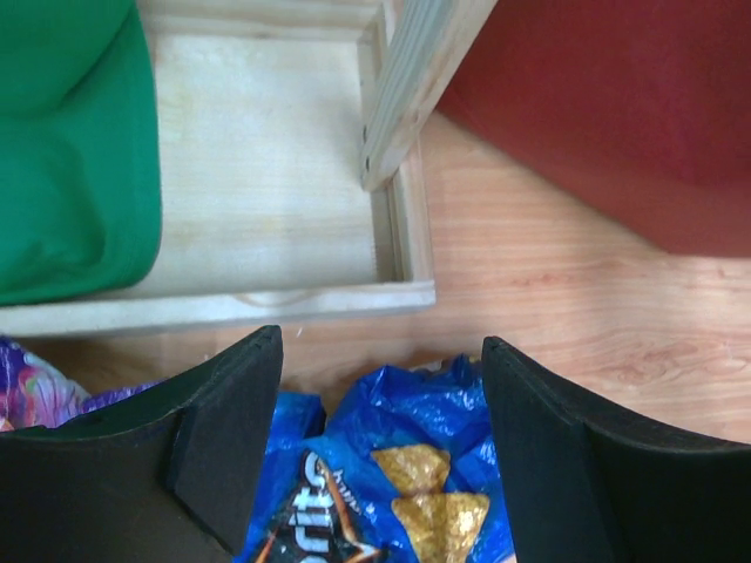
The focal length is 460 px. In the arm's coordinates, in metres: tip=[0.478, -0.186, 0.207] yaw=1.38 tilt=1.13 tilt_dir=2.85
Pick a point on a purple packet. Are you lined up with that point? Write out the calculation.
Purple packet: at (35, 388)
Spot straight below the gripper: (330, 373)
Error right in the picture: about -0.151 m
Error up in the picture: about -0.017 m
Picture right, in the arm's axes = (cos(yaw), sin(yaw)) = (cos(1.38), sin(1.38)) = (0.190, 0.982)
Picture up, in the arm's axes = (-sin(yaw), cos(yaw)) = (-0.982, 0.190)
Move = error right * picture right + error up * picture up = -0.151 * (0.190, 0.982) + (-0.017) * (-0.982, 0.190) = (-0.012, -0.152) m
Goal = tip + move = (0.478, -0.186) + (-0.012, -0.152) = (0.466, -0.338) m
Distance to move = sqrt((-0.012)^2 + (-0.152)^2) = 0.152 m
Lined up (within 0.02 m)? 0.152 >= 0.02, so no
